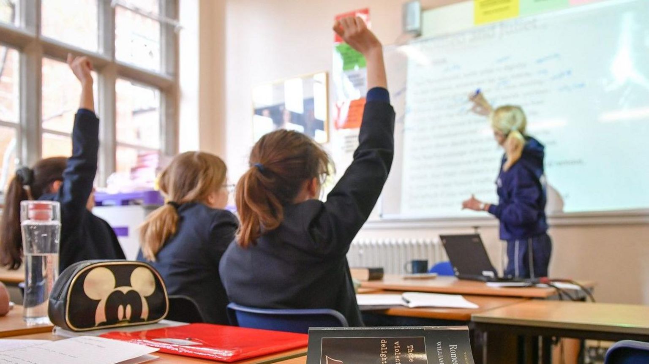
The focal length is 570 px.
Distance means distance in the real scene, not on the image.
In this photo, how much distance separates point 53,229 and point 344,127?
12.1 feet

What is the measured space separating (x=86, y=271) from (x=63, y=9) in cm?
432

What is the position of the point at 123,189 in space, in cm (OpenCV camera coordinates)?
(-152, 6, 431)

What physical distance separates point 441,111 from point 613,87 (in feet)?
3.85

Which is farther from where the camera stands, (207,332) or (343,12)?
(343,12)

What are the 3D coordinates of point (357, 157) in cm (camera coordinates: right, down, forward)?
(8, -6, 142)

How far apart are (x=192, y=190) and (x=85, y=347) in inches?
48.3

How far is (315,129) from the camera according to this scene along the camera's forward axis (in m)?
5.02

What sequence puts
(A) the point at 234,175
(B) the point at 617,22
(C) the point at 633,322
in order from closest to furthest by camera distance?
(C) the point at 633,322 < (B) the point at 617,22 < (A) the point at 234,175

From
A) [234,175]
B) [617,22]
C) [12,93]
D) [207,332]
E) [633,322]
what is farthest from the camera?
[234,175]

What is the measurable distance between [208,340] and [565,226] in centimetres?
332

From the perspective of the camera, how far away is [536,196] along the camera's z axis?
333cm

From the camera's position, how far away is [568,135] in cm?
373

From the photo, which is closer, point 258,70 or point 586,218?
point 586,218

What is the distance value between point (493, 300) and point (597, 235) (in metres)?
2.06

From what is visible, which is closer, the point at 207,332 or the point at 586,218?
the point at 207,332

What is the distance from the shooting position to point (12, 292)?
2.74 meters

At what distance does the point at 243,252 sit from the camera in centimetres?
151

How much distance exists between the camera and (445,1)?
4.32 metres

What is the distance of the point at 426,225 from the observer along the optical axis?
14.0 feet

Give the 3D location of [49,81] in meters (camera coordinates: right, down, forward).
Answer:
(-2.19, -0.80, 4.55)

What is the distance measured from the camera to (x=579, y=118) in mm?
3688

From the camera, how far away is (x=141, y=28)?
17.7 feet
